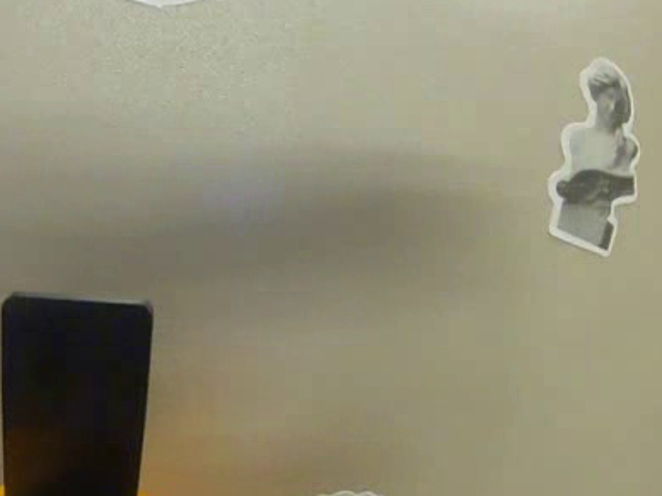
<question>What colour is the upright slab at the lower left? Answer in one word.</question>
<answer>Black</answer>
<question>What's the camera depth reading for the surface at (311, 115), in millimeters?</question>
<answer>127</answer>
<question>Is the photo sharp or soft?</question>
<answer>Soft and slightly blurry.</answer>
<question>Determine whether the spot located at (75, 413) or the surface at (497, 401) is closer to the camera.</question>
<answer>spot located at (75, 413)</answer>
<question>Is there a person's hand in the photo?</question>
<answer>No, none is visible.</answer>
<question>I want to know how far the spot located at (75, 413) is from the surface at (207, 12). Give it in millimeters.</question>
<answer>106</answer>
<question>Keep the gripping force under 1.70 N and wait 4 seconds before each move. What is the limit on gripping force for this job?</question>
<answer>The gripping force must stay under 1.70 N.</answer>
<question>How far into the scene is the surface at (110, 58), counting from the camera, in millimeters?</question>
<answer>115</answer>
